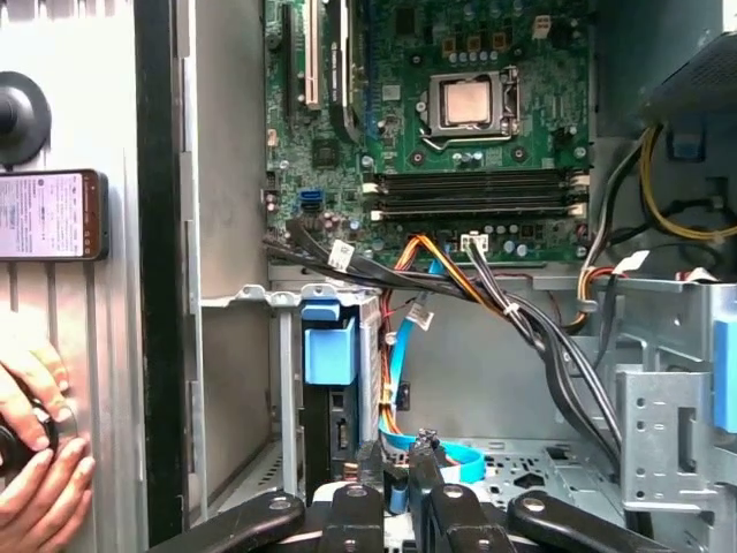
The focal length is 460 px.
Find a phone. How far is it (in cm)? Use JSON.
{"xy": [52, 214], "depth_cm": 39.5}
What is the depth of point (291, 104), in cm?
35.3
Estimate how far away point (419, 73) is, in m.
0.344
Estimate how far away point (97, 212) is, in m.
0.387
